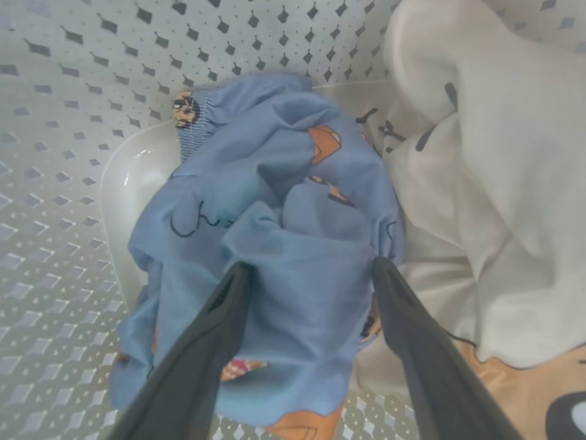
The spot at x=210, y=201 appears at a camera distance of 0.109 metres.
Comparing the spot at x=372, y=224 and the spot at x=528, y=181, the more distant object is the spot at x=372, y=224.
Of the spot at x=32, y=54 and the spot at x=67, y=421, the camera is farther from the spot at x=67, y=421.
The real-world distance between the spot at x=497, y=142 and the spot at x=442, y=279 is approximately 0.055 metres.
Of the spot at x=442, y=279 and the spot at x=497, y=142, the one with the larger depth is the spot at x=442, y=279.
